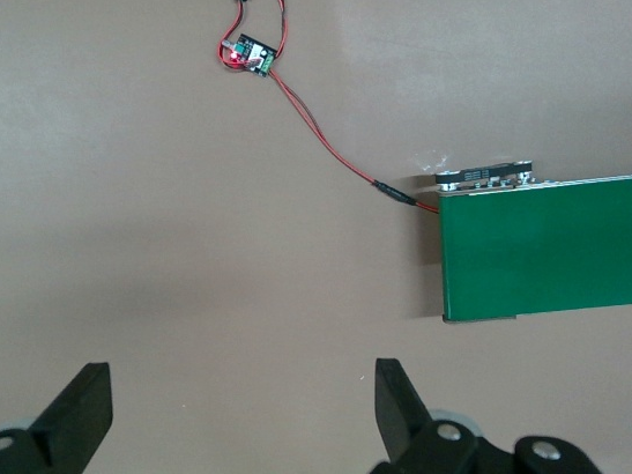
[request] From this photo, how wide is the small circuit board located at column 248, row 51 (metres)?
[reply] 0.034 m
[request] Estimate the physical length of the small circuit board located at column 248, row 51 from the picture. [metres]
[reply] 0.050 m
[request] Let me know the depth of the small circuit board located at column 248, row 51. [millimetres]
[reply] 537 mm
